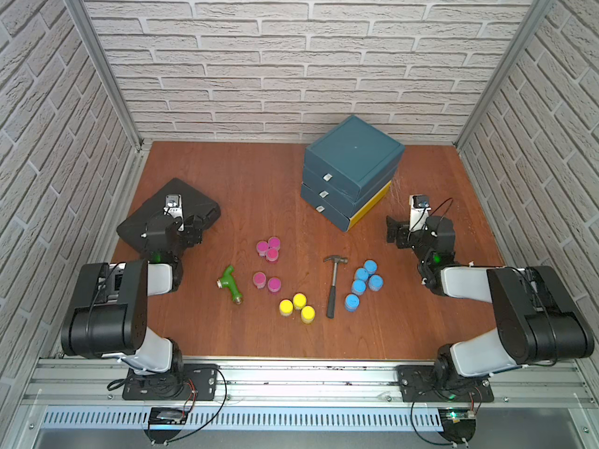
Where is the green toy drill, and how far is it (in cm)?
(227, 281), 88.8 cm
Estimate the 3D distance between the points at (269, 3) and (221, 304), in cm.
79.1
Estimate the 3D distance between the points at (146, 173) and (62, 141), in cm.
31.5
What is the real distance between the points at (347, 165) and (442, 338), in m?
0.48
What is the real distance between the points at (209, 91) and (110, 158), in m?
0.39
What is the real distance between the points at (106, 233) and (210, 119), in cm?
49.8
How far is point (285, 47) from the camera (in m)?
0.99
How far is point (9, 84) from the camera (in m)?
0.67
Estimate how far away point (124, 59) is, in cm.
101.3
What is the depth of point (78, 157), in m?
0.92
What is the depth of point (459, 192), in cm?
109.6
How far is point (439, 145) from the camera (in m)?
1.24
